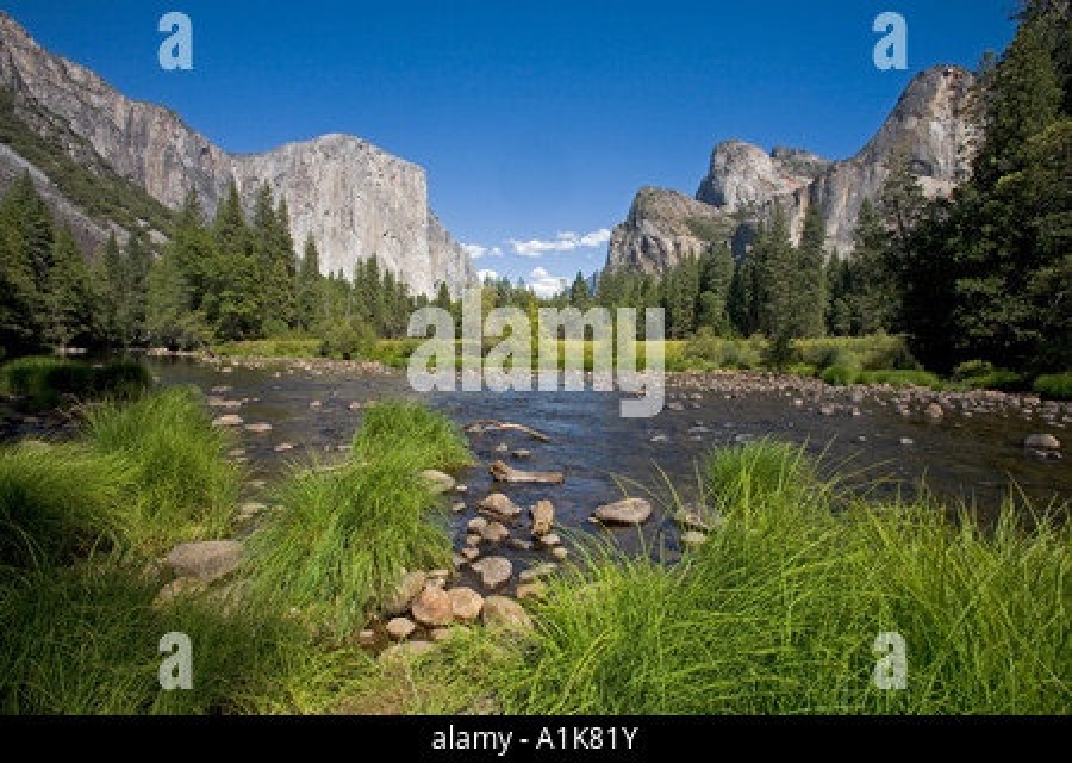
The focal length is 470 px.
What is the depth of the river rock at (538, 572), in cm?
390.9
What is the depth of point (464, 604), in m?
3.40
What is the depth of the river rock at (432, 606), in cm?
335.1
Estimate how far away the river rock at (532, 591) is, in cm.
357.8
